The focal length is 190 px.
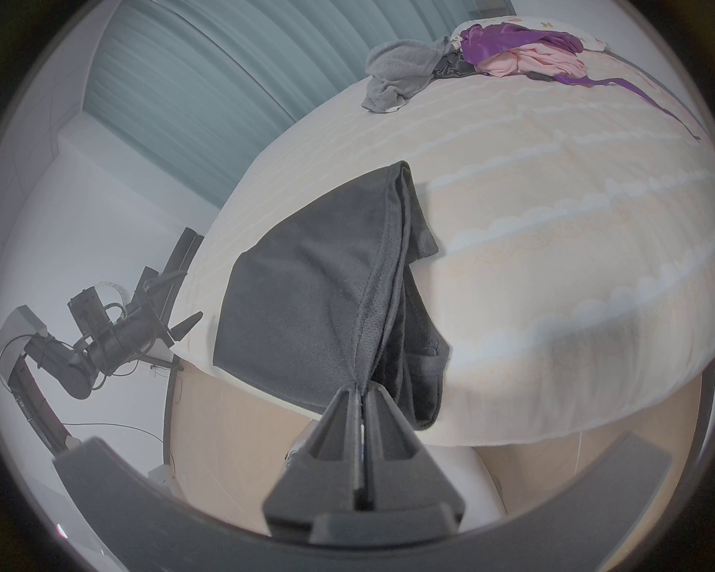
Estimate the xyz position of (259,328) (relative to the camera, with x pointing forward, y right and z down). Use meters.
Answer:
(0.204, -0.112, 0.048)

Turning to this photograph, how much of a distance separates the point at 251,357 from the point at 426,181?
271mm

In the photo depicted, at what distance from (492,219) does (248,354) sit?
27.5cm

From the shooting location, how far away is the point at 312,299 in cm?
17.1

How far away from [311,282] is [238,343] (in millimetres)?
140

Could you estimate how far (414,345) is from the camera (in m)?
0.114

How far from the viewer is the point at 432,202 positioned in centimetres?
16.1

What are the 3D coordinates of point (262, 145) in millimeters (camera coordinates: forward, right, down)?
(1412, -865, -1296)

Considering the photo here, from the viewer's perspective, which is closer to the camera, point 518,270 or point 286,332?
point 518,270

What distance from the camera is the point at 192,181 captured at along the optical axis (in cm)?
165.7

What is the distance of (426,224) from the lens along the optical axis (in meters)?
0.143

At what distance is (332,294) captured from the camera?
0.159 metres

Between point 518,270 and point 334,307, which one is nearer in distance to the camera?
point 518,270

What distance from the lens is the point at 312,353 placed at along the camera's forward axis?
153mm

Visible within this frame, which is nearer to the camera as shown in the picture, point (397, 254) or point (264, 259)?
point (397, 254)

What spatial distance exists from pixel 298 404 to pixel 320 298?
9.8cm

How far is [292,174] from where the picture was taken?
1.360 feet

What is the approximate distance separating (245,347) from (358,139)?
1.273ft

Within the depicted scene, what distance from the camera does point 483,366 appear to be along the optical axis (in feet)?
0.307

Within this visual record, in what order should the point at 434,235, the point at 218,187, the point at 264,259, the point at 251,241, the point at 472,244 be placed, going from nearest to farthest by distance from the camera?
the point at 472,244, the point at 434,235, the point at 264,259, the point at 251,241, the point at 218,187

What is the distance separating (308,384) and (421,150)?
0.279m

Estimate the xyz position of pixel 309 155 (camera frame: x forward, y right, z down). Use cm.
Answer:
(41.7, -11.9, -32.5)

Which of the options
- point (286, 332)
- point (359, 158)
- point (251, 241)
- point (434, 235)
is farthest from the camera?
point (251, 241)
